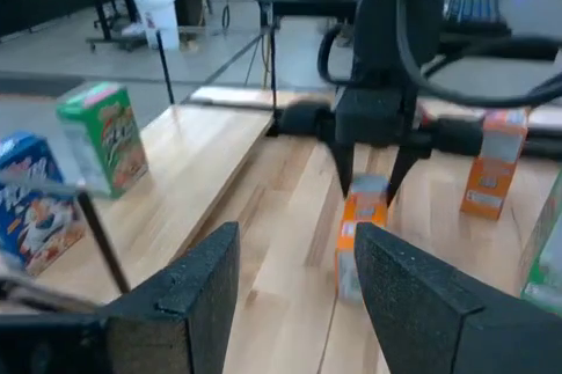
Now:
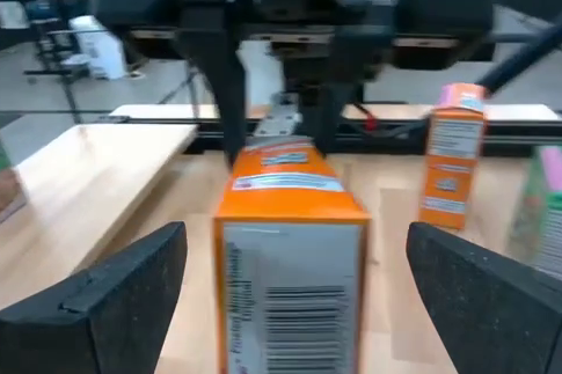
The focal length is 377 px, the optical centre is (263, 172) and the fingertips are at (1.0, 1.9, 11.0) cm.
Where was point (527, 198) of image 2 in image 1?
[551, 200]
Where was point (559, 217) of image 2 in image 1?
out of view
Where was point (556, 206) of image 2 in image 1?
out of view
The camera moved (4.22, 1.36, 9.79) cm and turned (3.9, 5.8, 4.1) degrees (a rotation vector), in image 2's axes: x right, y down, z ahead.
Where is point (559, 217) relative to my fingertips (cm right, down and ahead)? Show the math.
Match in image 1: out of view, so can't triangulate
Estimated depth ≈ 20.9 cm
Right of the camera ≈ 16.6 cm
Down from the camera ≈ 2.5 cm
From the fingertips = (right, down, depth) - fingertips = (16.6, 2.5, 20.9) - (1.0, 1.9, 11.0) = (15.6, 0.6, 9.9) cm
If I closed now, would that point be between the fingertips? no
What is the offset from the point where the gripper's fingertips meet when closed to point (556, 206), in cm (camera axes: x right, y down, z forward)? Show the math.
Match in image 1: out of view, so can't triangulate
Estimated depth ≈ 20.7 cm
Right of the camera ≈ 16.3 cm
Down from the camera ≈ 1.9 cm
From the fingertips = (right, down, depth) - fingertips = (16.3, 1.9, 20.7) - (1.0, 1.9, 11.0) = (15.3, 0.0, 9.7) cm
If I closed now, would that point be between the fingertips? no
